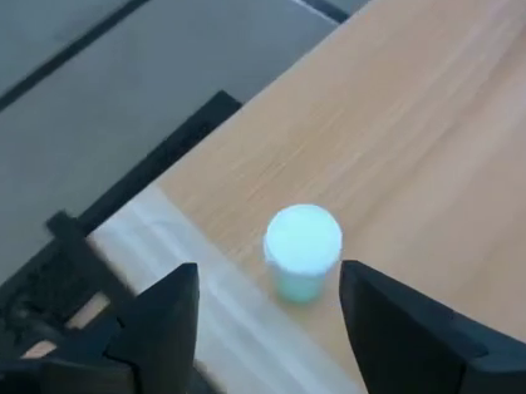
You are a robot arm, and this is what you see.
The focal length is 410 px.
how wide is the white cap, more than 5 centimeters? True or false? False
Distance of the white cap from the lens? 14.0 centimeters
